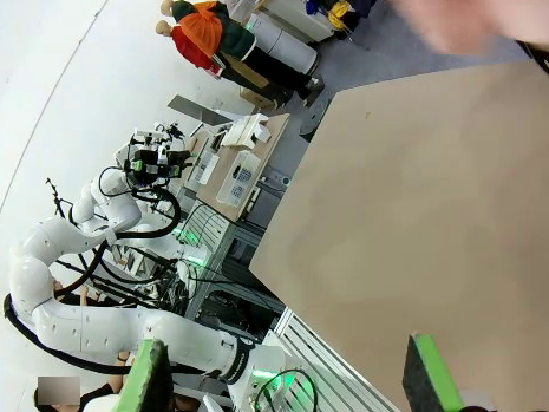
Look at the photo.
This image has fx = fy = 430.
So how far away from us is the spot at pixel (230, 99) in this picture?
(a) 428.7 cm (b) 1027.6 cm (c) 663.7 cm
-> a
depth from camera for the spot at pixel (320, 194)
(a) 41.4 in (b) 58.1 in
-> a
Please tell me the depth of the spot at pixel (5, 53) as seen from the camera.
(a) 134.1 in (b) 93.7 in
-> a
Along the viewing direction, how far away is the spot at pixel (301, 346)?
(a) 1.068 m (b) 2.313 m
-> a
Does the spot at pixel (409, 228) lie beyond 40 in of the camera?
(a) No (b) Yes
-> a
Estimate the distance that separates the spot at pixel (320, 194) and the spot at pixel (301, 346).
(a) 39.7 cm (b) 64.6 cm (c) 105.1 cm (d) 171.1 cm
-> a
